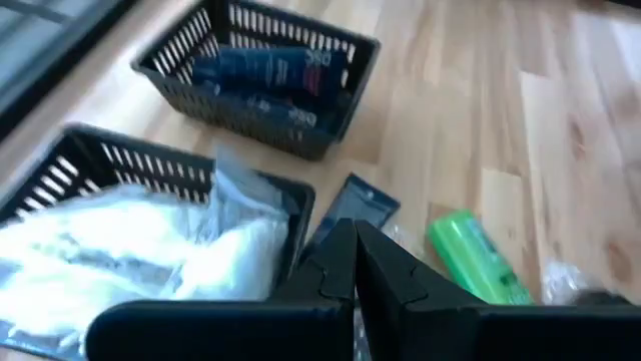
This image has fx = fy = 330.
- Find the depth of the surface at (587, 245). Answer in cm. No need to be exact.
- About 25cm.
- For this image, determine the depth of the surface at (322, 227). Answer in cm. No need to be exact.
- About 22cm.
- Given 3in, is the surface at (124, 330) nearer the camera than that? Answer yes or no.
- Yes.
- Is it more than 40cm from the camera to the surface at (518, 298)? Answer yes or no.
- No.
